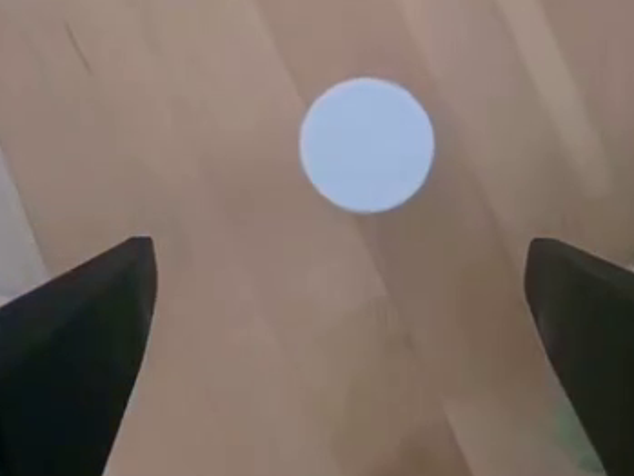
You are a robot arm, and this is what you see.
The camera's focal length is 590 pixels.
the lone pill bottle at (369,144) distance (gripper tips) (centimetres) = 5
